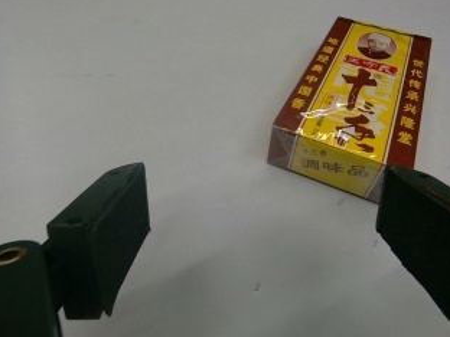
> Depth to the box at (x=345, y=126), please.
Roughly 5.4in from the viewpoint.
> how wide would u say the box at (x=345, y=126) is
Approximately 2.3in.
